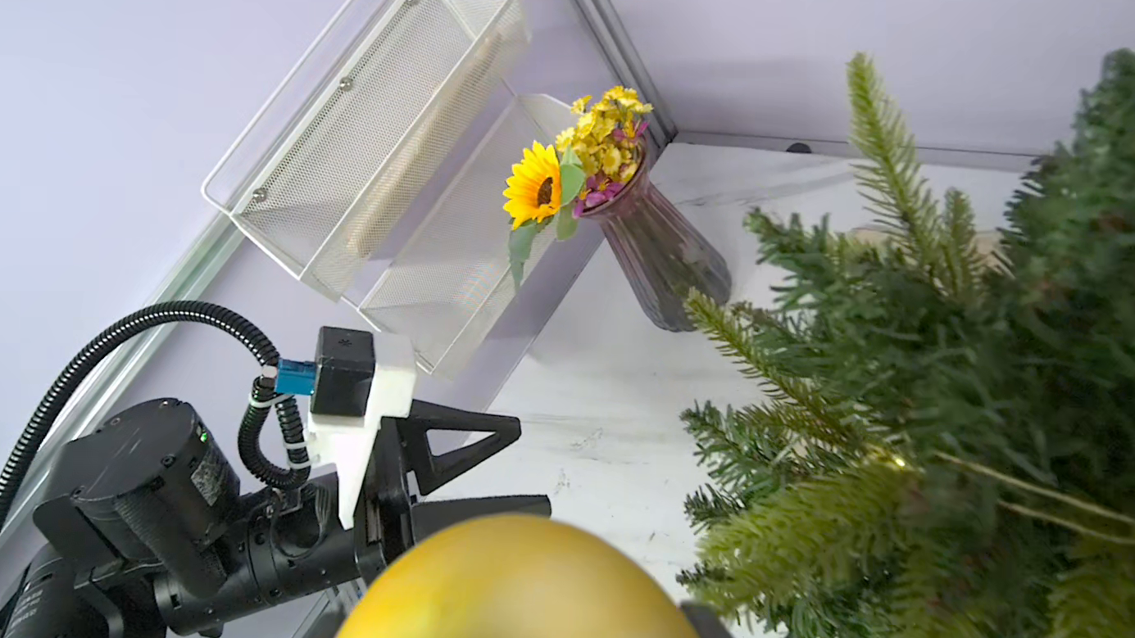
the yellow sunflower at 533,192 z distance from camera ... 51 cm.
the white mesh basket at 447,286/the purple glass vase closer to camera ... The purple glass vase.
